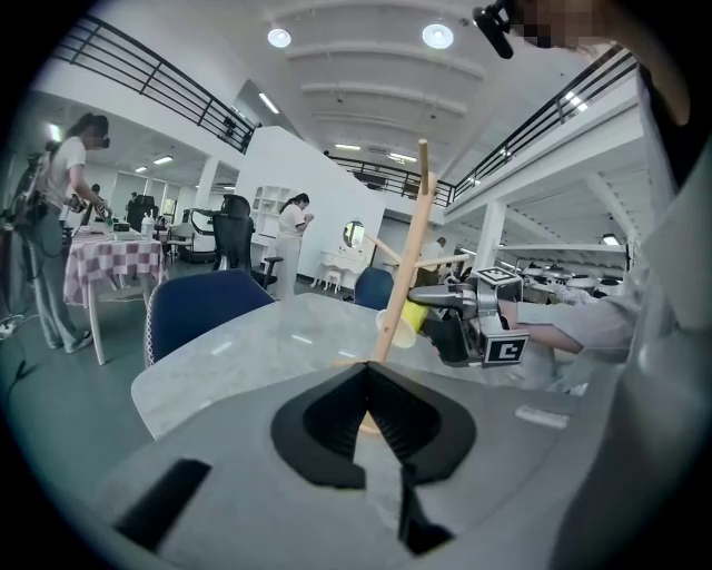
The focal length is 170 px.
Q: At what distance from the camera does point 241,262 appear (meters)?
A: 1.272
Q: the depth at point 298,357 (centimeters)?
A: 28.8
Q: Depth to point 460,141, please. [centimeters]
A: 406.2
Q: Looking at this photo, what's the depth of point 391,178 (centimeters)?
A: 486.5
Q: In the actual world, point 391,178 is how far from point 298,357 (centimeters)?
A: 581.6
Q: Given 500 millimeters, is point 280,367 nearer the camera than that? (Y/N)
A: Y
